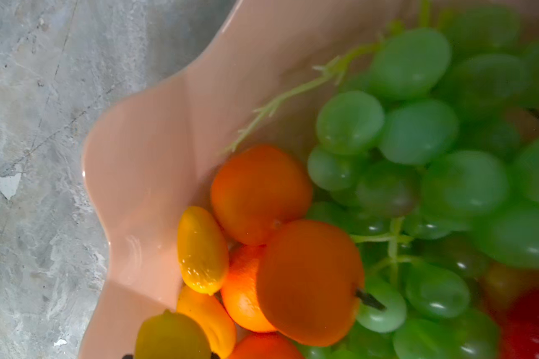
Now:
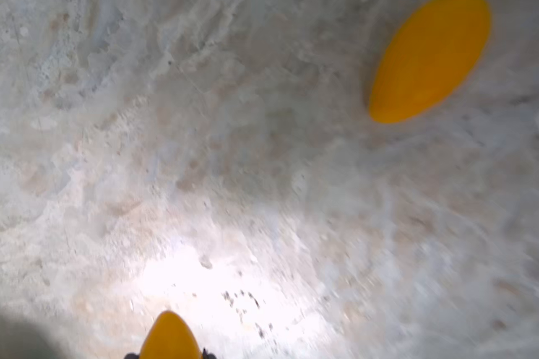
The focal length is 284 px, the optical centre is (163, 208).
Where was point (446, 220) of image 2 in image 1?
out of view
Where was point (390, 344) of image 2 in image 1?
[14, 327]
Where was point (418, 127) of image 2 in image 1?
out of view
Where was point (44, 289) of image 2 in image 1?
out of view
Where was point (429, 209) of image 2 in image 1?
out of view
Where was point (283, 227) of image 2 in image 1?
out of view
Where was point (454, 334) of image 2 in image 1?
[35, 310]
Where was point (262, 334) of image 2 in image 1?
out of view
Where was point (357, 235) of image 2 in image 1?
out of view
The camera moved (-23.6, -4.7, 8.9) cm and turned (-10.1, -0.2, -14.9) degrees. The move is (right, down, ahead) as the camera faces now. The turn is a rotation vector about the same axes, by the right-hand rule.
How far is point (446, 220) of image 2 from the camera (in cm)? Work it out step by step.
Match in image 1: out of view, so can't triangulate
Depth ≈ 11.7 cm
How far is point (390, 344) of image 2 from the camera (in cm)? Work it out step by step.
Match in image 1: (14, 327)
Lens distortion: small, but non-square pixels can throw off triangulation
Depth ≈ 13.6 cm
